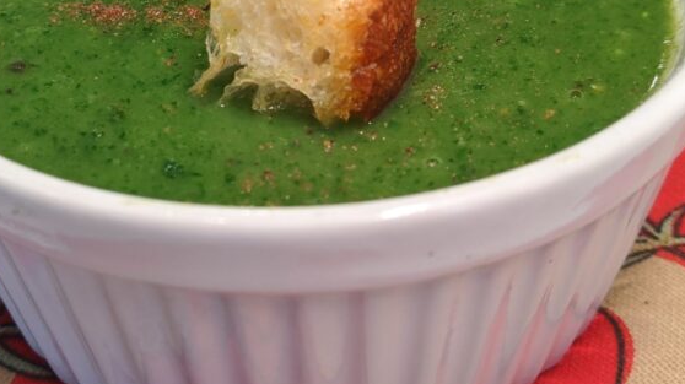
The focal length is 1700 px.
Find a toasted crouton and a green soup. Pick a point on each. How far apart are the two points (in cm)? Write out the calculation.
Toasted crouton: at (314, 33), depth ≈ 18.2 cm
Green soup: at (138, 38), depth ≈ 20.4 cm
Difference across the image ≈ 2.0 cm
Depth difference = 20.4 − 18.2 = 2.2 cm
Total distance = √(difference across the image² + depth difference²) = √(2.0² + 2.2²) = 3.0 cm
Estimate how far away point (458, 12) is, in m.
0.20
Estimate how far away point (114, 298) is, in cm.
17.3
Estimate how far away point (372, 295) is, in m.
0.17
